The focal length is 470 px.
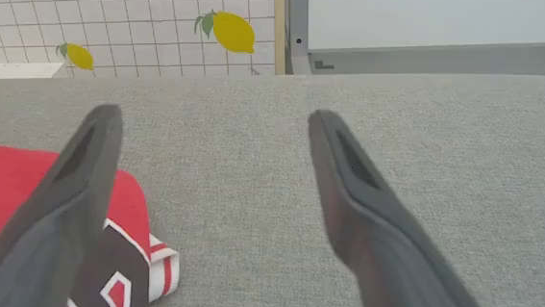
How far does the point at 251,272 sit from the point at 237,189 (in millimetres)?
61

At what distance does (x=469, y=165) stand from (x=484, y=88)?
4.91 inches

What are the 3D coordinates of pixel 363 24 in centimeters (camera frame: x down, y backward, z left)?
(-29.1, -108.3, -20.7)

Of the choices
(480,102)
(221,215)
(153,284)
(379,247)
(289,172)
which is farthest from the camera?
(480,102)

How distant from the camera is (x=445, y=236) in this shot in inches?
10.75

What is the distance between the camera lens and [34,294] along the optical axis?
6.8 centimetres

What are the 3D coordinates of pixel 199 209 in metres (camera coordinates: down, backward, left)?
(0.032, -0.282, 0.042)

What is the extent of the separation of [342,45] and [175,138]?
2.765ft

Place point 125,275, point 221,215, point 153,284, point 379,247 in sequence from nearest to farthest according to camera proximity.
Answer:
point 379,247 < point 125,275 < point 153,284 < point 221,215

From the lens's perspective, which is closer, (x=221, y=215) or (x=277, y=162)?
(x=221, y=215)

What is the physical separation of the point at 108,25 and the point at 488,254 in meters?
0.819

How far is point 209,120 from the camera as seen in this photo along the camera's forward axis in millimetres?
363

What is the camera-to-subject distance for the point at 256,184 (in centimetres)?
30.1

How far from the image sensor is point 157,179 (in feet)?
0.992

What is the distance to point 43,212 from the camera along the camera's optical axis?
77 millimetres

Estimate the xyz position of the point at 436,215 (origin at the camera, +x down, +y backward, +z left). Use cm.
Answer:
(3.2, -28.5, -8.9)

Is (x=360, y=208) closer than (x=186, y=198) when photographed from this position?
Yes

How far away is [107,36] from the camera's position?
2.974ft

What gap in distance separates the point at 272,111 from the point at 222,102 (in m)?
0.043

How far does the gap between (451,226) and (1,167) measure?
0.772 ft

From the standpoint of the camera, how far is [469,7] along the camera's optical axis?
1059mm

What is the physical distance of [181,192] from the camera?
294 millimetres

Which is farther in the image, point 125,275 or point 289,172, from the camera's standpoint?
point 289,172
